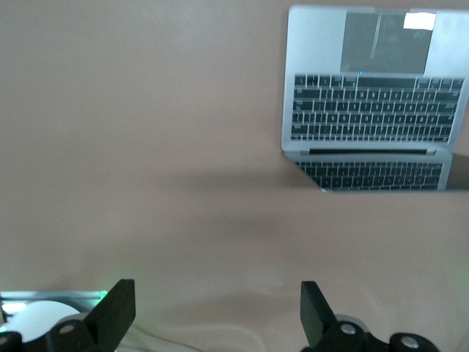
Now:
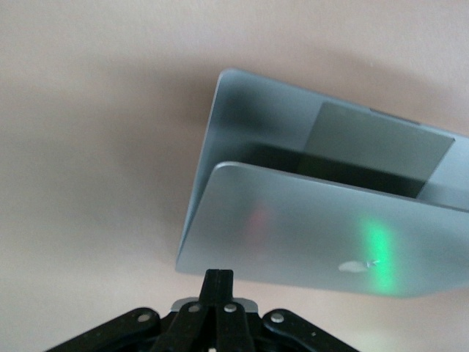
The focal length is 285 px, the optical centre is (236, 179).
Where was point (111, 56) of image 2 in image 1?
[234, 16]
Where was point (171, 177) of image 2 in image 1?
[270, 81]
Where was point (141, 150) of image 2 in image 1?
[252, 67]
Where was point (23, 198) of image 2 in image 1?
[191, 113]
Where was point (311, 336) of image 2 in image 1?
on the gripper
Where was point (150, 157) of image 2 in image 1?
[258, 70]
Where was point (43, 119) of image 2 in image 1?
[202, 59]
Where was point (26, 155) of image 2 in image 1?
[193, 83]
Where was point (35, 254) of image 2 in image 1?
[196, 154]
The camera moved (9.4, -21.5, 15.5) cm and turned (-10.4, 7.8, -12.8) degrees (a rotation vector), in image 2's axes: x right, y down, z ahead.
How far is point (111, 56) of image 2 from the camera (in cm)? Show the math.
Same point in image 1: (234, 16)
Lens distortion: small
Corrected for the turn = (234, 16) rotated by (10.4, -7.8, 12.8) degrees = (240, -62)
Disparity in x = 240 − 111 = 129 px
Pixels from centre = 240 − 236 = 4 px
Depth = (focal length × move right − pixels from centre × move ahead) / disparity = (285 × 9.4 − 4 × 15.5) / 129 = (2679 − 62) / 129 = 2617 / 129 = 20.3 cm
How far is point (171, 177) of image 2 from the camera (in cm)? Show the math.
Same point in image 1: (270, 81)
Lens distortion: small
Corrected for the turn = (270, 81) rotated by (10.4, -7.8, 12.8) degrees = (261, 27)
Disparity in y = 27 − 177 = -150 px
Pixels from centre = 27 − 179 = -152 px
Depth = (focal length × move down − pixels from centre × move ahead) / disparity = (285 × (-21.5) − (-152) × 15.5) / (-150) = (-6127.5 − (-2356)) / (-150) = -3771.5 / (-150) = 25.1 cm
